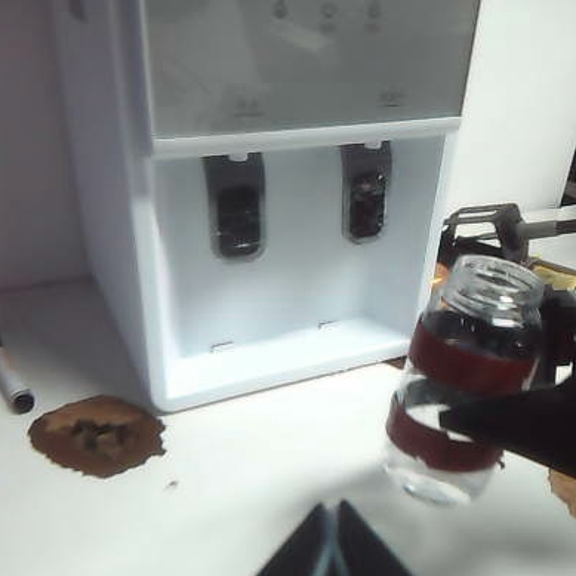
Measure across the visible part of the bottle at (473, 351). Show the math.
Physical span ≈ 12.9 cm
Edge pixels: (425, 499), (504, 260)
Span in the image = √((504 − 425)² + (499 − 260)²) = 252 px
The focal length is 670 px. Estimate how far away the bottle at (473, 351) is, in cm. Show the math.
Depth = focal length × physical span / span in the image = 670 × 12.9 / 252 = 34.3 cm
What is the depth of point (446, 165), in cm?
52.4
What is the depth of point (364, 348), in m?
0.607
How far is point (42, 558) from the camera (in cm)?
43.1
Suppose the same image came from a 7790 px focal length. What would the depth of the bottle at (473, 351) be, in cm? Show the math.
Depth = focal length × physical span / span in the image = 7790 × 12.9 / 252 = 398.8 cm
